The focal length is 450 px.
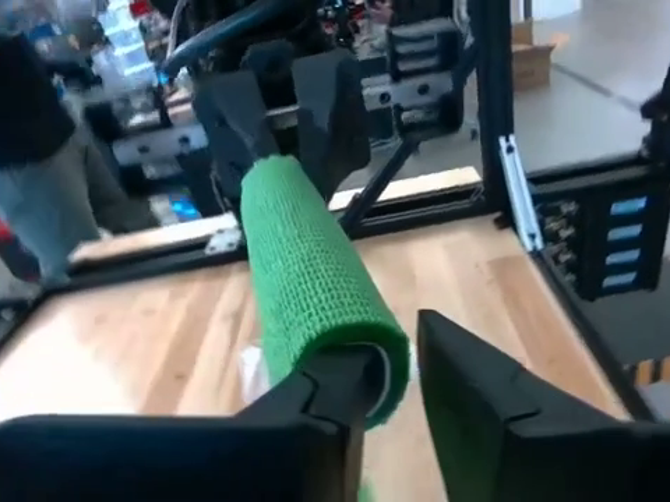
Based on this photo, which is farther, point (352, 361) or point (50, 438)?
point (352, 361)

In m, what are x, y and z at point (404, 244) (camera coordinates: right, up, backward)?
(0.100, 0.009, -0.646)

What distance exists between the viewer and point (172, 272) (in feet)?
2.40

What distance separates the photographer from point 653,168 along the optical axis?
0.61 m

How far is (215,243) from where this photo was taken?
738 millimetres

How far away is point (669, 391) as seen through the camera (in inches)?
45.68

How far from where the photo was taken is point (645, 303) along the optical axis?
1368 millimetres

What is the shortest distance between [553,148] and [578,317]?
93.11 inches

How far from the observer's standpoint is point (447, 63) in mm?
216

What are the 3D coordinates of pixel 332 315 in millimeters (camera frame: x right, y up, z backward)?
(0, -13, -93)

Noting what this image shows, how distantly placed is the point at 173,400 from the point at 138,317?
0.673ft

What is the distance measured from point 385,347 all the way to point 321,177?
117mm

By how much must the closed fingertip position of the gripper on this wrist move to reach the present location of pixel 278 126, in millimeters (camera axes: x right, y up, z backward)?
(-39, 76, -97)

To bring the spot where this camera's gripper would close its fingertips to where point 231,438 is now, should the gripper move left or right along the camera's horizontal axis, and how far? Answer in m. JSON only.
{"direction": "left", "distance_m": 0.022}

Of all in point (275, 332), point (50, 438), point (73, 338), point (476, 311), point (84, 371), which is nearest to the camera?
point (50, 438)

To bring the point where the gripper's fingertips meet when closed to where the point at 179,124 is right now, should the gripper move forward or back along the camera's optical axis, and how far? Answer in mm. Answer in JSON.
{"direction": "forward", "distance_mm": 105}

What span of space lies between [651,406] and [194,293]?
22.12 inches

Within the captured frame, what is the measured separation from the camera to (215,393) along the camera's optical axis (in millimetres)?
483

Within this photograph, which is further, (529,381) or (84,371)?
(84,371)

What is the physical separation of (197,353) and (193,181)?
369 mm

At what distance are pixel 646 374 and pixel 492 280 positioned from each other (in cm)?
99.6

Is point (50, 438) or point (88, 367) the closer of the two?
point (50, 438)

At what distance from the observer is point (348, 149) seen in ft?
0.70

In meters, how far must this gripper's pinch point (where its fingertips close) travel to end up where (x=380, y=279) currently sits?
0.48

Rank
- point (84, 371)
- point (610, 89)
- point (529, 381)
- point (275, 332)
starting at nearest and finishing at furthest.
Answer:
point (529, 381), point (275, 332), point (84, 371), point (610, 89)

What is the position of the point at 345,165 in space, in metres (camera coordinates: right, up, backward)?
(0.005, 0.041, -0.214)

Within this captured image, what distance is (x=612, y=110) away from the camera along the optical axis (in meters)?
2.76
